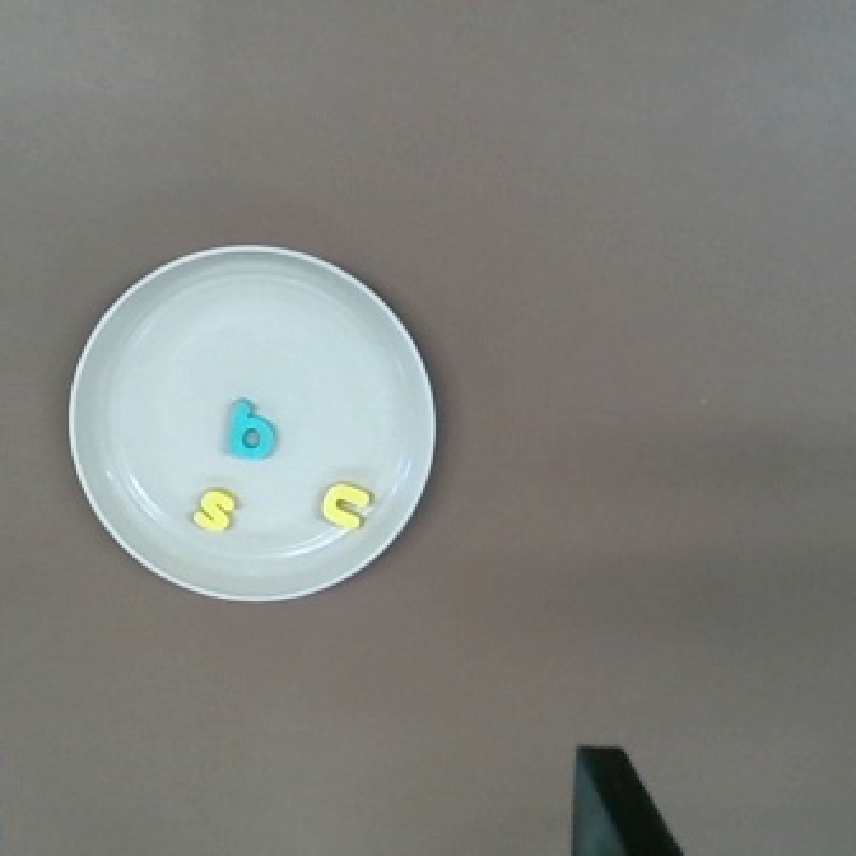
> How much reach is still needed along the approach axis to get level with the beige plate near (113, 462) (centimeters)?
39.3
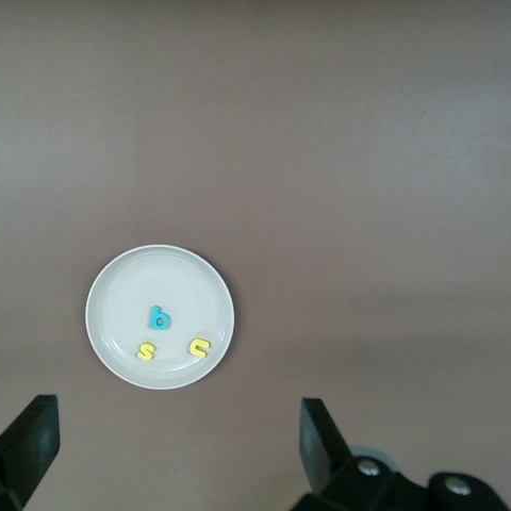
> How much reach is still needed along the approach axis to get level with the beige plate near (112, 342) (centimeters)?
40.0
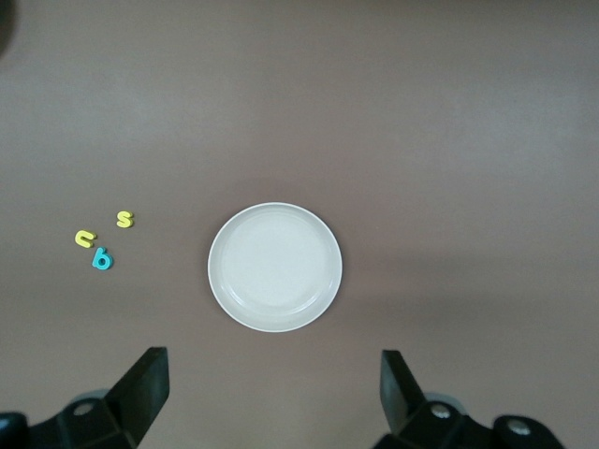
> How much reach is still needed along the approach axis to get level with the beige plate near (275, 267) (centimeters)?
39.1
